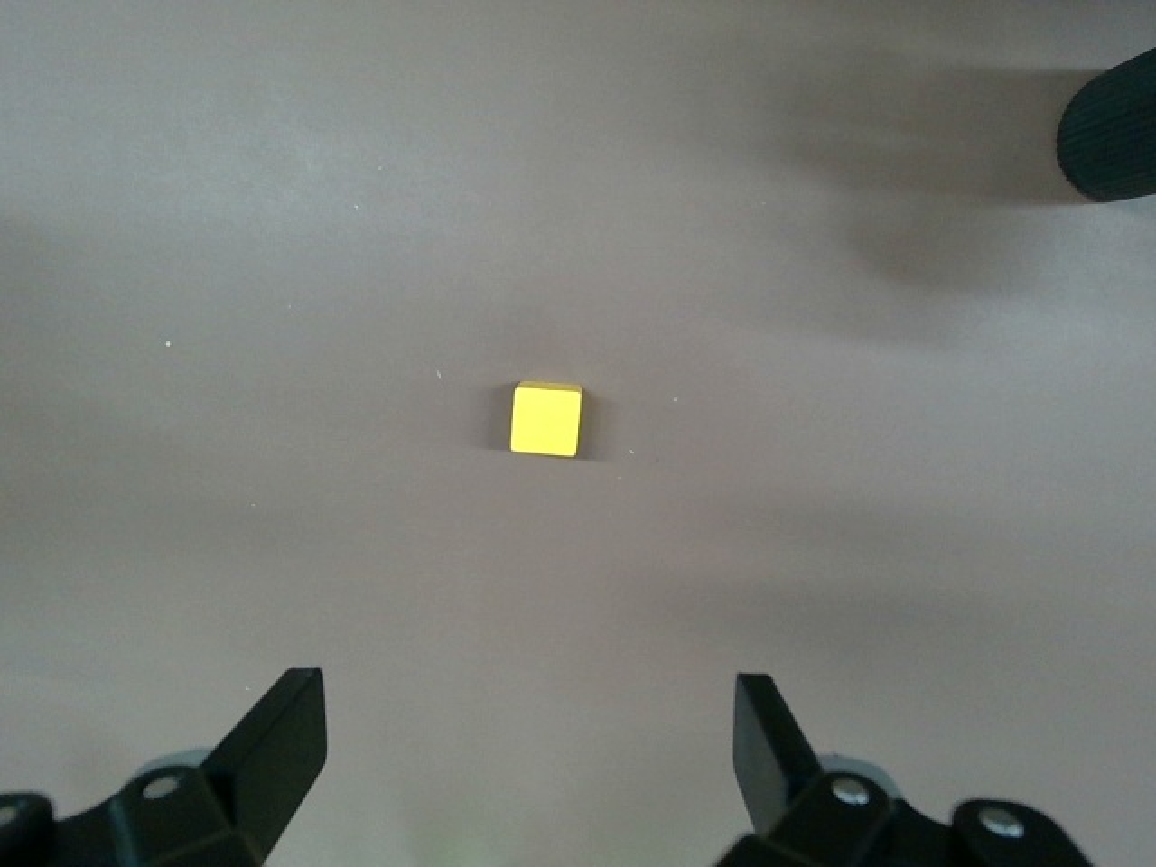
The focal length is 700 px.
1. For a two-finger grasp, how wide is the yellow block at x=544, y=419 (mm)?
It's about 54 millimeters across.
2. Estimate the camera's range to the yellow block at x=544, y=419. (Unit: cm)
Around 52.7 centimeters.
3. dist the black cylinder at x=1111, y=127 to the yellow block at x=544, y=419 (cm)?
I'd say 43.8 centimeters.
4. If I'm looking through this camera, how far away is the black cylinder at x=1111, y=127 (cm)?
Close to 46.9 centimeters.
